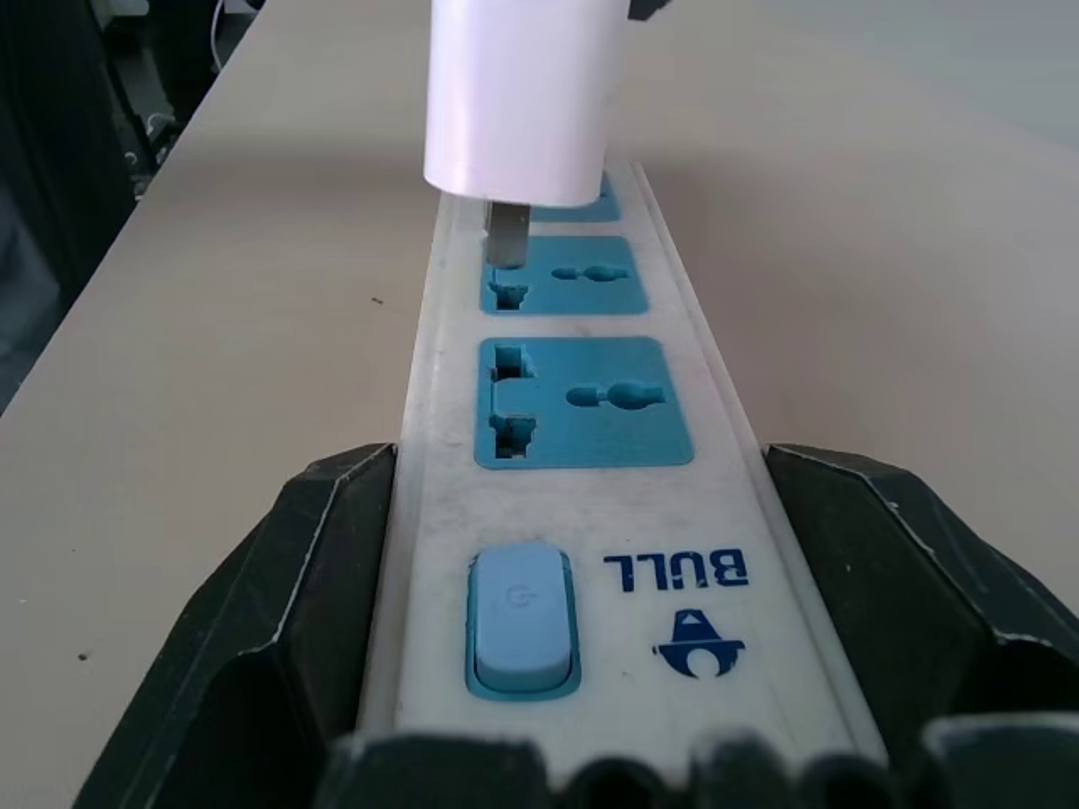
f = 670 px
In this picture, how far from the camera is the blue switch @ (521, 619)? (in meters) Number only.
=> 0.074
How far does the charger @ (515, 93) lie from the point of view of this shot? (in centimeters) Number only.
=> 8.4
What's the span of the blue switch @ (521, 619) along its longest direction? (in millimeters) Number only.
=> 18
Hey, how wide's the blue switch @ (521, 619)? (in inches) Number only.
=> 0.5
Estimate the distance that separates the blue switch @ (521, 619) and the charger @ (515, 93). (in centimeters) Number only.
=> 6.4
